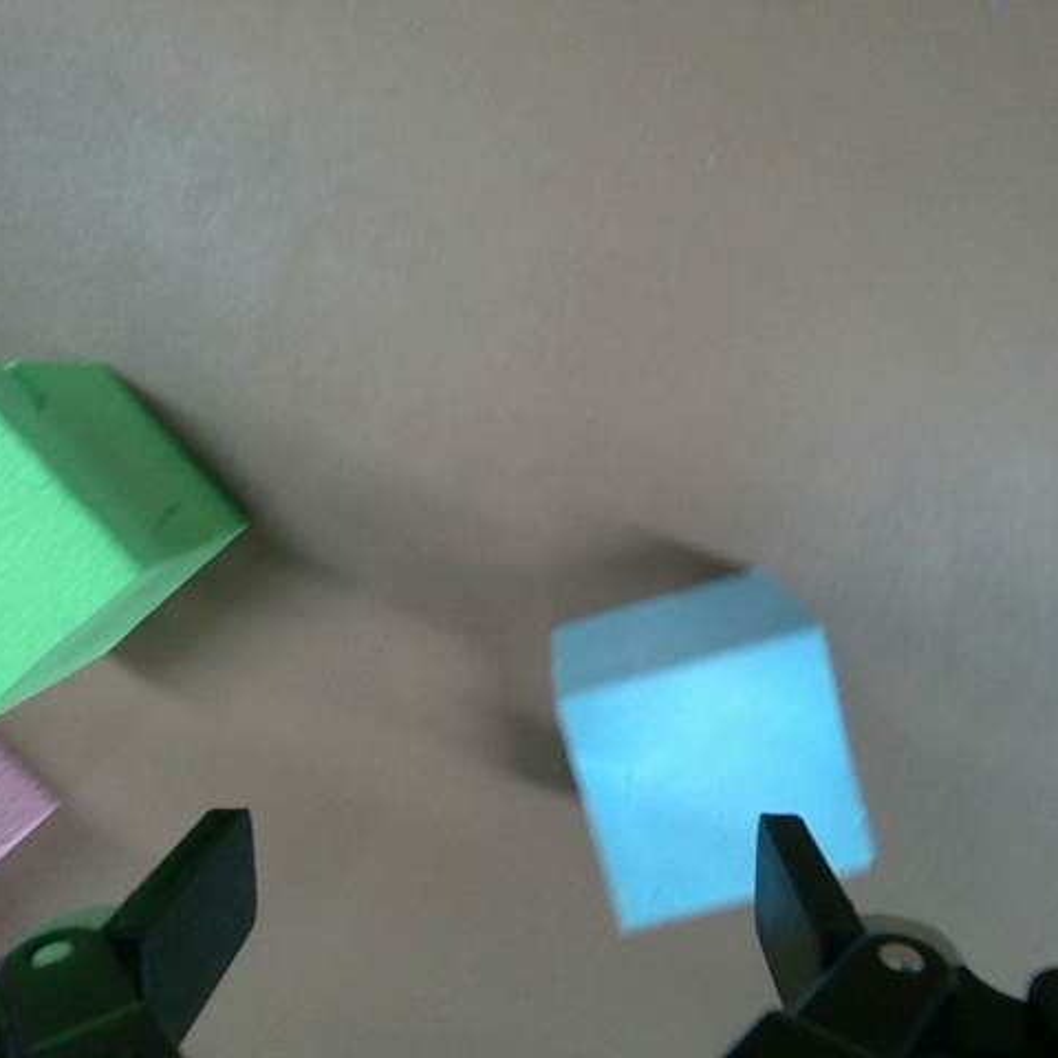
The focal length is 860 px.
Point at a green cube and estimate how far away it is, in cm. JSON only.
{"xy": [25, 512], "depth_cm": 17.8}
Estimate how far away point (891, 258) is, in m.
0.228
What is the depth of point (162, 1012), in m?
0.117
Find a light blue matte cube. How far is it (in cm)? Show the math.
Location: (699, 717)
Endpoints: (578, 783), (840, 711)
Span in pixels = √((840 - 578)² + (783 - 711)²) = 272 px
True span ≈ 6.0 cm
Distance from the camera = focal length × true span / span in pixels = 860 × 6.0 / 272 = 19.0 cm
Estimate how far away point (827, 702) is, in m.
0.188
